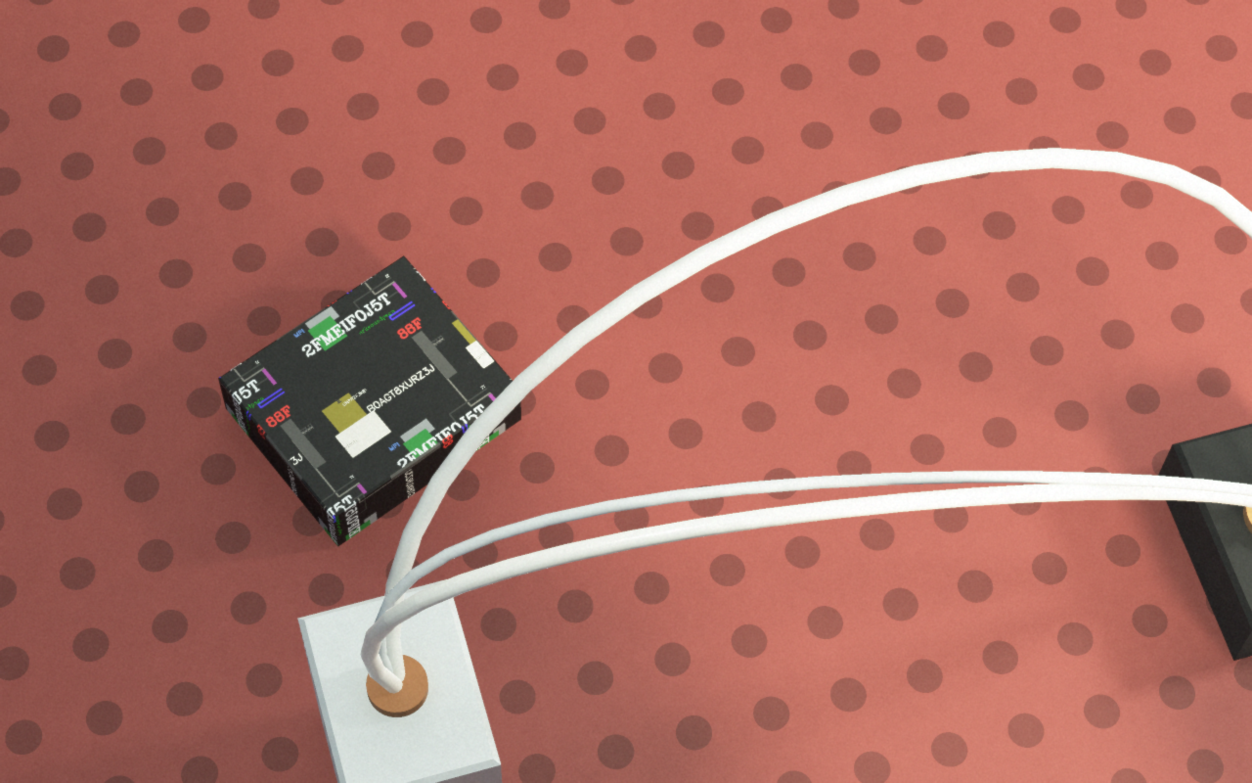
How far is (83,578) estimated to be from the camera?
100.6 centimetres

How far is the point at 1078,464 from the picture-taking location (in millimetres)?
1037

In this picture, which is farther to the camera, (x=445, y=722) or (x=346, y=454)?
(x=346, y=454)

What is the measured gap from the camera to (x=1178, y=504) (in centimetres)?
101.6

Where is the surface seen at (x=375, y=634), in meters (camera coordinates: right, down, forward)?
(-0.077, 0.074, 0.816)

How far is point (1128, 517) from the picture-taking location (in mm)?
1027

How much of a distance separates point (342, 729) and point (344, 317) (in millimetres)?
205

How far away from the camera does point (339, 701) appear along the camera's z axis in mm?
885

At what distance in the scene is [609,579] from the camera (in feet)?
3.316

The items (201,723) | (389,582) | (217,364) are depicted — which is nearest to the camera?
(389,582)

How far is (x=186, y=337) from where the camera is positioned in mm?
1055

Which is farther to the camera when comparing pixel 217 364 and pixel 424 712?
pixel 217 364

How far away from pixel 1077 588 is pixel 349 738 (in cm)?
29.8

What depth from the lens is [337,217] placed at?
3.547 ft

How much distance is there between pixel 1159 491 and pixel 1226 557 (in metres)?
0.114

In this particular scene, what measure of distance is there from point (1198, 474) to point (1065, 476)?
0.162 metres

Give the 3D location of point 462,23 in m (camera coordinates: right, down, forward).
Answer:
(-0.069, -0.156, 1.126)
